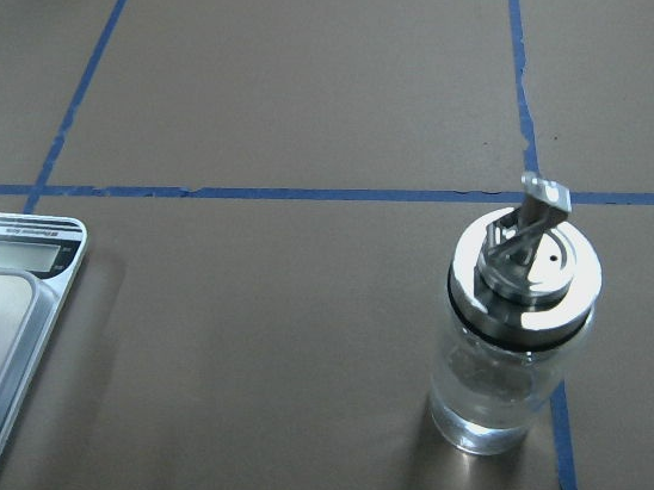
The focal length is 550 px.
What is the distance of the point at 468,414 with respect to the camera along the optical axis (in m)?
0.27

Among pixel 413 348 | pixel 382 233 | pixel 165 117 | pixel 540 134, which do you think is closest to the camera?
pixel 413 348

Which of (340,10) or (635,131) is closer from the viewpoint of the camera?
(635,131)

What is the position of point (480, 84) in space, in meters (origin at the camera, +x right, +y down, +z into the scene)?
(0.131, -0.138, 0.464)

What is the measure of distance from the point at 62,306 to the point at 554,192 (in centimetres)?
35.1

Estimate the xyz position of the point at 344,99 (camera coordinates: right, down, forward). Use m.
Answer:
(0.015, -0.125, 0.472)

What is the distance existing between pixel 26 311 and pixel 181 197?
0.14 metres

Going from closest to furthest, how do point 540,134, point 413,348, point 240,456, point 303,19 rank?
1. point 240,456
2. point 413,348
3. point 540,134
4. point 303,19

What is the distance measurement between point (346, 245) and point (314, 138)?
0.11 meters

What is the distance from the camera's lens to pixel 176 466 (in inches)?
13.09

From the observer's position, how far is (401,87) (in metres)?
0.47

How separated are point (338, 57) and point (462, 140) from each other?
146mm

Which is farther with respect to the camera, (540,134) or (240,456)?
(540,134)

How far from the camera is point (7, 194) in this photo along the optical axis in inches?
18.04

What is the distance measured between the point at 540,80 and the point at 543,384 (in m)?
0.32

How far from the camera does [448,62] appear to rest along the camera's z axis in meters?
0.48

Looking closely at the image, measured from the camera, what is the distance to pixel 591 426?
1.037 ft

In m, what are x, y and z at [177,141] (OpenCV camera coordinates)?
(-0.126, -0.087, 0.468)

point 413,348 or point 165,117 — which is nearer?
point 413,348

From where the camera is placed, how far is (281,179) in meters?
0.43

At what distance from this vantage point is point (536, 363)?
0.20 meters

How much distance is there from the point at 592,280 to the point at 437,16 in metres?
0.40

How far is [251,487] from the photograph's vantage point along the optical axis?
0.32 metres
